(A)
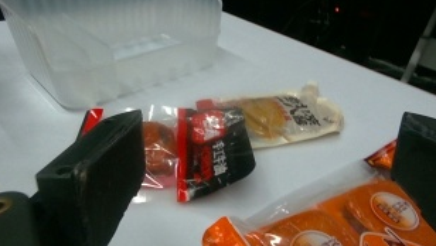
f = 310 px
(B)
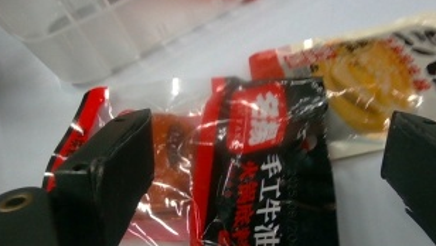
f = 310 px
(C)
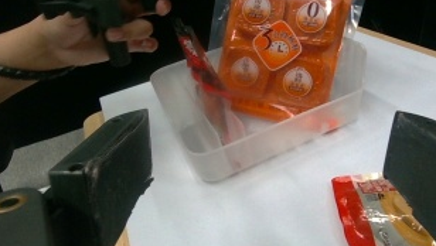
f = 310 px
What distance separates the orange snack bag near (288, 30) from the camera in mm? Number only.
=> 367
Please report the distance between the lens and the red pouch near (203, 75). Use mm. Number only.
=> 314
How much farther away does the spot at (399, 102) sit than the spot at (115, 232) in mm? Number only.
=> 315
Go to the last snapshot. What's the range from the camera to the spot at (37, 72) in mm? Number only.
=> 370
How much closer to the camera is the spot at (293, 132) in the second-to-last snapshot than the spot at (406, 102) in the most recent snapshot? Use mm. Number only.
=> 237
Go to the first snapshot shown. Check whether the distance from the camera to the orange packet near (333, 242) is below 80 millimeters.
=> no
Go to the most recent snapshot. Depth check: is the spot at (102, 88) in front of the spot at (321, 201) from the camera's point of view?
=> no
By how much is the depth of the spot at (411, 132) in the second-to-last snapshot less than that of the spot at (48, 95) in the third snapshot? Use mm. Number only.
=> 1352
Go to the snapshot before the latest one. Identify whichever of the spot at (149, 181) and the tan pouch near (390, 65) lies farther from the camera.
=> tan pouch near (390, 65)
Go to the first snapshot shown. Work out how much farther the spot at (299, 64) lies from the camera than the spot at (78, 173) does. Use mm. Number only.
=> 419
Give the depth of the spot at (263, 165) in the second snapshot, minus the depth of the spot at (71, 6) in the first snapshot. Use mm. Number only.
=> -260
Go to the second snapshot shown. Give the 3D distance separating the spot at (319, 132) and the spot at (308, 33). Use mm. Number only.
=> 115
